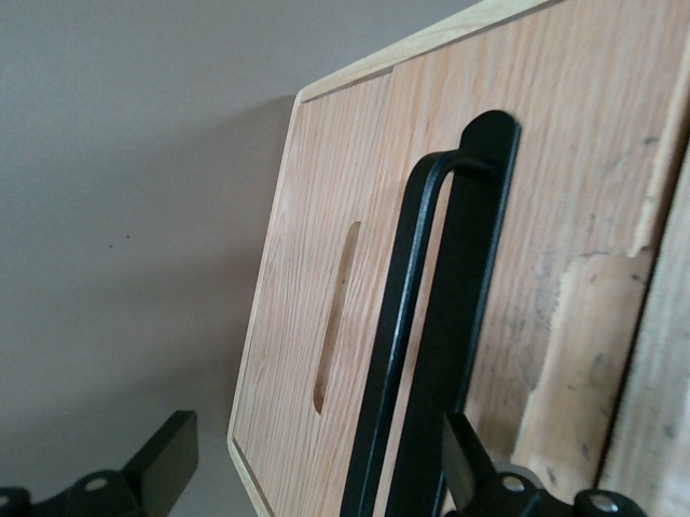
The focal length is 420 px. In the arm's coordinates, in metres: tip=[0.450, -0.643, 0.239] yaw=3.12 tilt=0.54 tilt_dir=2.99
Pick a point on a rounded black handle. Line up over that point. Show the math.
Rounded black handle: pixel (442, 334)
Where the gripper would land: (191, 270)
Offset right in the image ≈ 0.050 m
Offset up in the image ≈ 0.021 m, after correcting for the viewing angle (in raw pixels, the point is below the landing spot)
Image right, in the arm's axes = (cos(yaw), sin(yaw)) = (cos(3.12), sin(3.12)) = (-1.000, 0.022)
Image up, in the arm's axes = (-sin(yaw), cos(yaw)) = (-0.022, -1.000)
Move = offset right * image right + offset up * image up = 0.050 * (-1.000, 0.022) + 0.021 * (-0.022, -1.000) = (-0.050, -0.020) m
New position = tip + move = (0.450, -0.643) + (-0.050, -0.020) = (0.400, -0.663) m
Length of the move = sqrt((-0.050)^2 + (-0.020)^2) = 0.054 m
Lined up before moving (within 0.02 m)? 0.054 >= 0.02, so no
